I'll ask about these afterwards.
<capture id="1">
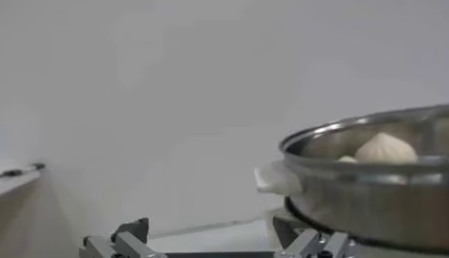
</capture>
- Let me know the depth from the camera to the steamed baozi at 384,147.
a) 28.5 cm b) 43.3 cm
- b)
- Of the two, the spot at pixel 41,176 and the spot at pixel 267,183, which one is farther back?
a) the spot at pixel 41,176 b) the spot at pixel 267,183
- a)
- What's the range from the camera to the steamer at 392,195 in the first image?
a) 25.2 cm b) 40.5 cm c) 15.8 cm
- a)
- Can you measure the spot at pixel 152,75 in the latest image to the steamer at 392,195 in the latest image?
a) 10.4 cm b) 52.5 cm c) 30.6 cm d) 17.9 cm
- b)
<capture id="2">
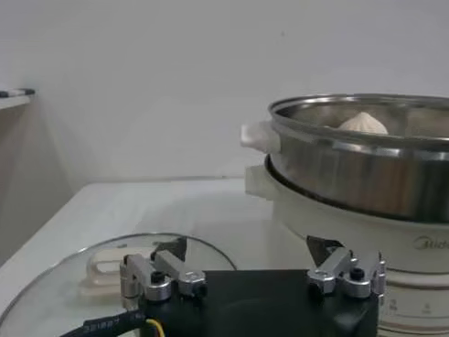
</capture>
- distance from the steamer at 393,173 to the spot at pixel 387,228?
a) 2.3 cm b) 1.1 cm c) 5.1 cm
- c)
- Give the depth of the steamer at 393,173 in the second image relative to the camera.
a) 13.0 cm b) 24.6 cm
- b)
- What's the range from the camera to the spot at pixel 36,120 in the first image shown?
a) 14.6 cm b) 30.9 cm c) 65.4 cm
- c)
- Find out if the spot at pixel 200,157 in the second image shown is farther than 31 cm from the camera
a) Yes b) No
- a)
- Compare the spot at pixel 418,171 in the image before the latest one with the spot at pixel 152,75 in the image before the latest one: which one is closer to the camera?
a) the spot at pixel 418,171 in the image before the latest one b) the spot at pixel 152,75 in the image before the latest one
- a)
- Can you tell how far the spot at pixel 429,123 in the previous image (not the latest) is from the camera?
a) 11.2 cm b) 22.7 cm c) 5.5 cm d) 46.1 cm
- d)
